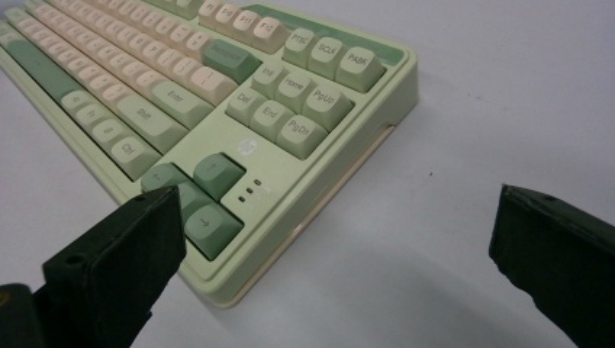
Q1. How much distance separates the camera from point (16, 154)? Answer in centimeters.
A1. 21.5 centimetres

Q2. Where along the depth axis is point (216, 290), counting from the camera? Answer in centimeters.
A2. 11.9 centimetres

Q3. Give the depth of point (83, 202) relative to the camera. Answer in centimeters.
A3. 17.9 centimetres

Q4. What distance separates point (473, 96) from the camera? Answer in centimeters.
A4. 17.6 centimetres

Q5. Say the depth of point (450, 248). Answer in centimeters.
A5. 13.1 centimetres

